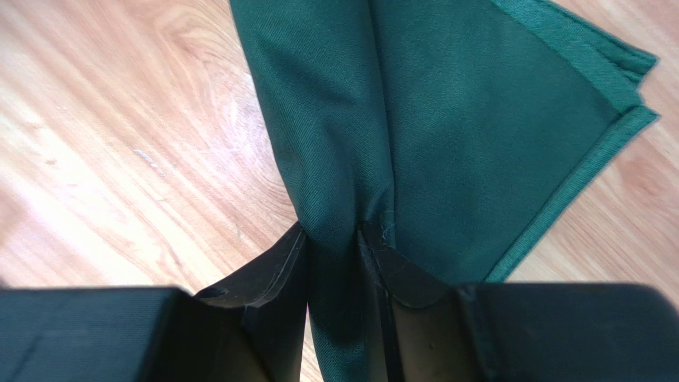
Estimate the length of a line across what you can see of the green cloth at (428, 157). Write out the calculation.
Actual size: about 14.0 cm
Edges: (288, 192), (643, 105)
Size in the image = sqrt((643 - 288)^2 + (192 - 105)^2) = 366 px
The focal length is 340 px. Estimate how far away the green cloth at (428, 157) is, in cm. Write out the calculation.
Depth = focal length * actual size / size in the image = 340 * 14.0 / 366 = 13.0 cm
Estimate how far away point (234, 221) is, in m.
0.165
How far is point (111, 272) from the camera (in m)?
0.180
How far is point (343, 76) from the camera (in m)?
0.124
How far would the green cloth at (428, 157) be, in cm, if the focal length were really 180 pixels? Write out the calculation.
Depth = focal length * actual size / size in the image = 180 * 14.0 / 366 = 6.9 cm
